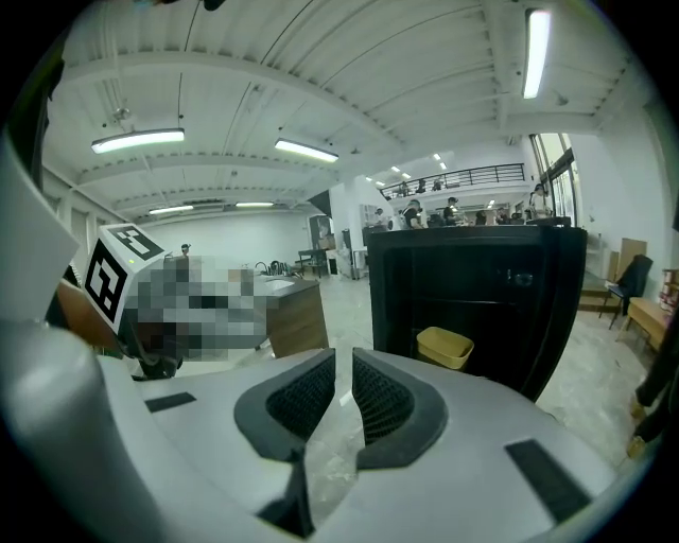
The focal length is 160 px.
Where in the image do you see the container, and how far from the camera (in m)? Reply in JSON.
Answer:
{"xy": [445, 347], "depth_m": 0.427}

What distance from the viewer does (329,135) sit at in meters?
2.237

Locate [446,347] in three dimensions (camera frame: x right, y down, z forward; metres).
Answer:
(0.335, 0.244, 0.427)

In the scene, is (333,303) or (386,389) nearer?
(386,389)

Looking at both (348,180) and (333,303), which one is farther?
(348,180)

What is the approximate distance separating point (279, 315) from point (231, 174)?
3654 mm

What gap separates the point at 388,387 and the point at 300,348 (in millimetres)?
1230

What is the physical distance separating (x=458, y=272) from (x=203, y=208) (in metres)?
5.864

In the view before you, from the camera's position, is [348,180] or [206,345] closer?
[206,345]

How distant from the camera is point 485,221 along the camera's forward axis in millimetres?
2511

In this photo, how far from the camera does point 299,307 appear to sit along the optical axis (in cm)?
110.5

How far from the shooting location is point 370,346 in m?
1.494

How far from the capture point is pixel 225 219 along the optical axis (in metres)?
4.327

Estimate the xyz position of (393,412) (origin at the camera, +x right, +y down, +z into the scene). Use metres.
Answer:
(0.027, 0.072, 0.063)

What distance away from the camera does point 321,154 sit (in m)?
2.303

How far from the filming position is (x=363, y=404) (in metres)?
0.085

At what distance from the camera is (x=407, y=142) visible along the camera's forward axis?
2545 millimetres

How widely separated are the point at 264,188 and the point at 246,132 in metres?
2.471
